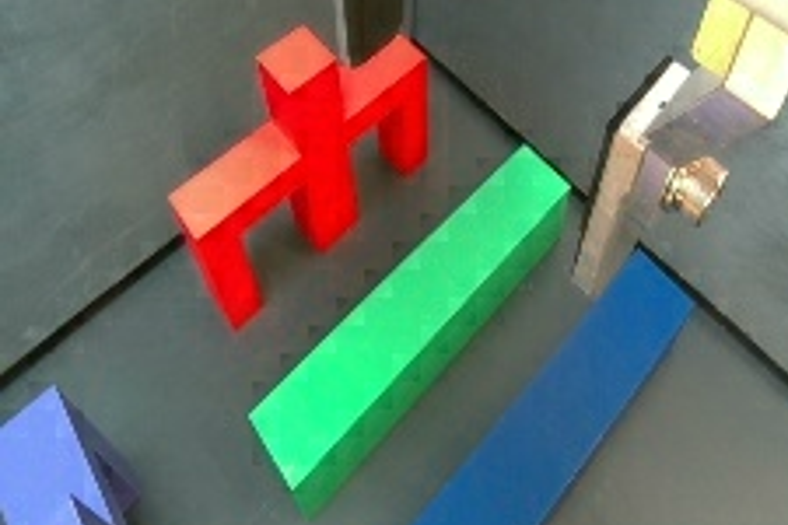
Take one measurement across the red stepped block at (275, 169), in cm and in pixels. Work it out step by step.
Real size ≈ 15.6 cm
Edge pixels: (191, 247), (410, 46)
Size in pixels = √((410 - 191)² + (247 - 46)²) = 297 px
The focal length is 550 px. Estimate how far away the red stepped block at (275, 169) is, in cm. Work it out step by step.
Depth = focal length × real size / size in pixels = 550 × 15.6 / 297 = 28.9 cm
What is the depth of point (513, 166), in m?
0.333
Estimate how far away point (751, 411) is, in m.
0.300
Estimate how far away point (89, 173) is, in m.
0.316
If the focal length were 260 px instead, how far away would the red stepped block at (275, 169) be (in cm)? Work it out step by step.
Depth = focal length × real size / size in pixels = 260 × 15.6 / 297 = 13.7 cm
